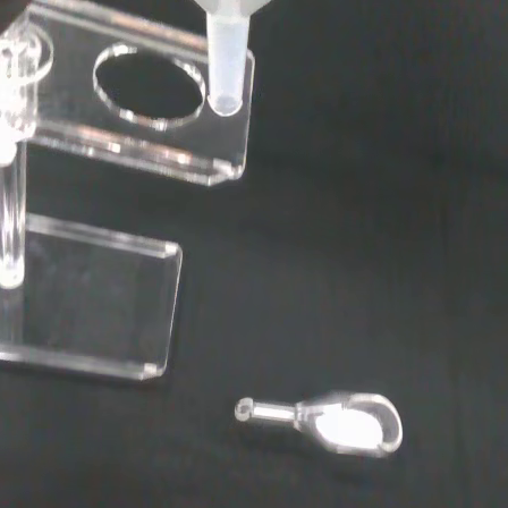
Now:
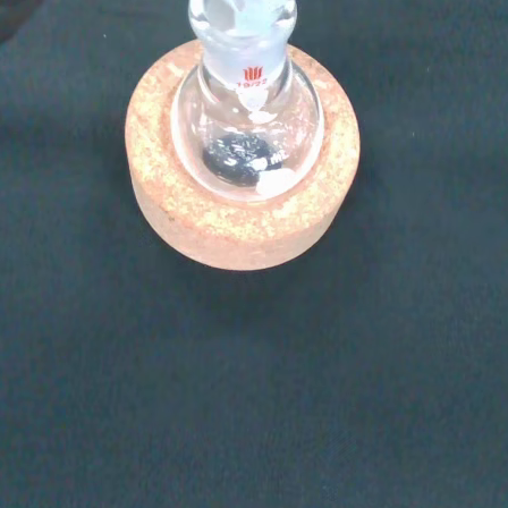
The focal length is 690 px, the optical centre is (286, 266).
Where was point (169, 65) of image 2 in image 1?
out of view
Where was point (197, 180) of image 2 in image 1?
out of view
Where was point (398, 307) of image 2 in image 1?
out of view
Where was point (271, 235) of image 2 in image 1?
out of view
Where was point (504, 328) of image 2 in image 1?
out of view
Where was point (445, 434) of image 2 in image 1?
out of view
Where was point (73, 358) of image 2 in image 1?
out of view
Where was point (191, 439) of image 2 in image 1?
out of view
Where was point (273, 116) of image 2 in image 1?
out of view
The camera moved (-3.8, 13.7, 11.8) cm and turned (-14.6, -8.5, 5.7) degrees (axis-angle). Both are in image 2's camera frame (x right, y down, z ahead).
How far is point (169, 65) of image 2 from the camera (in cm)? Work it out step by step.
Match in image 1: out of view, so can't triangulate
Estimated depth ≈ 23.1 cm
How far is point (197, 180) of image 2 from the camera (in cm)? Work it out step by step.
Match in image 1: out of view, so can't triangulate
Estimated depth ≈ 21.8 cm
